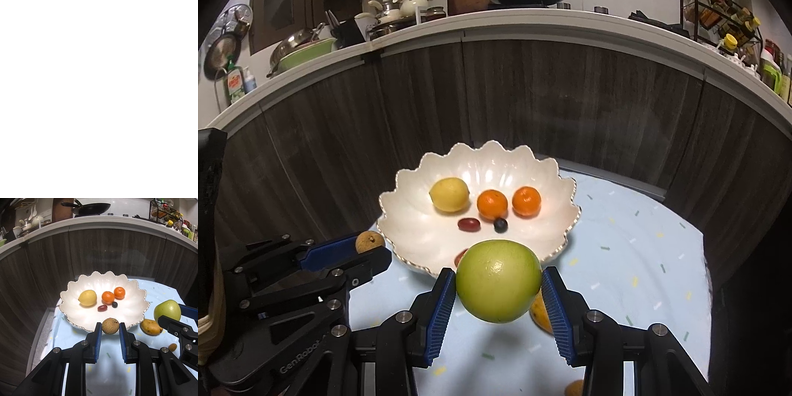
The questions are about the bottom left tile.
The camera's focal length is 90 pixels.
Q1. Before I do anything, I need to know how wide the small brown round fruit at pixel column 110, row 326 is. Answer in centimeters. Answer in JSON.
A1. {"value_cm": 2}

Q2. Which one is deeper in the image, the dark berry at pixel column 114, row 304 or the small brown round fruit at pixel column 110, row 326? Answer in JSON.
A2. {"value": "dark berry"}

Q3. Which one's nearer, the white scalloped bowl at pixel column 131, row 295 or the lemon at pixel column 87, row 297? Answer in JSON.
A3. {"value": "lemon"}

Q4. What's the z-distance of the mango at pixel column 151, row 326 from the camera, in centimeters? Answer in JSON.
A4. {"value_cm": 25}

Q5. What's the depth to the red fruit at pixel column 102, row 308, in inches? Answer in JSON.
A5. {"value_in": 12}

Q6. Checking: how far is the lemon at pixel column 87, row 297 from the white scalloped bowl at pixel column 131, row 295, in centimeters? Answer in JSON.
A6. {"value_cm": 17}

